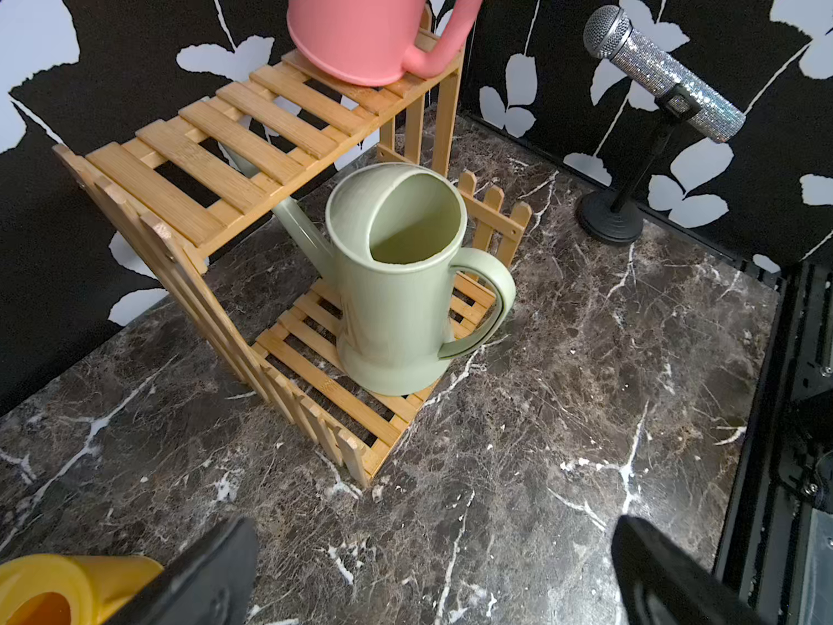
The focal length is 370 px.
Reading the photo row by row from the bottom, which of the yellow can near (23, 610) or the green can near (399, 277) would you reach first?
[a] the yellow can
[b] the green can
a
If this image had been mistakenly mirrored left-to-right, on which side of the yellow can near (23, 610) would the green can near (399, 277) appear, left or right?
[a] left
[b] right
a
Would nudging the camera rightward bring the yellow can near (23, 610) closer to the middle of the view?
[a] no
[b] yes
a
Which is nearer to bumping into the top border of the picture: the green can near (399, 277) or the yellow can near (23, 610)?
[a] the yellow can
[b] the green can
b
